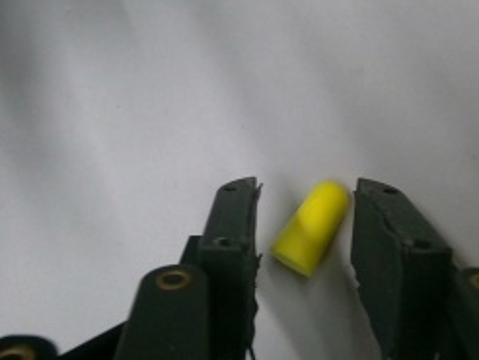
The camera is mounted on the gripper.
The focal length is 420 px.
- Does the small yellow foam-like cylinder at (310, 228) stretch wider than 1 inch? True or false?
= False.
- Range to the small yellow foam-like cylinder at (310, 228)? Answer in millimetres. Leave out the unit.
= 104
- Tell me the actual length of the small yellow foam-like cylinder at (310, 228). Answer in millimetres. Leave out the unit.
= 25
